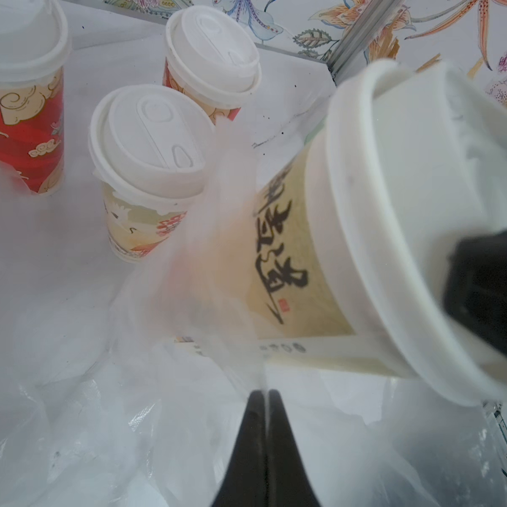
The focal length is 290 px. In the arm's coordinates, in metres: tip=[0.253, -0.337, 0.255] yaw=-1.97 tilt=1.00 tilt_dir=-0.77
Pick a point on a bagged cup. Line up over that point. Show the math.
Bagged cup: at (212, 69)
Going straight down, the gripper lands at: (147, 394)
Error right in the image ≈ -0.015 m, ignoring height (the point only appears right of the landing spot because of the viewpoint)
Error up in the image ≈ 0.224 m
Image right, in the arm's axes = (cos(yaw), sin(yaw)) = (cos(-1.97), sin(-1.97)) = (-0.389, -0.921)
Image up, in the arm's axes = (-sin(yaw), cos(yaw)) = (0.921, -0.389)
Move = error right × image right + error up × image up = -0.015 × (-0.389, -0.921) + 0.224 × (0.921, -0.389) = (0.212, -0.073) m
Goal = tip + move = (0.253, -0.337) + (0.212, -0.073) = (0.465, -0.410) m
Length of the move = √(0.212² + (-0.073)²) = 0.224 m
Already lined up (within 0.02 m)? 0.224 ≥ 0.02, so no
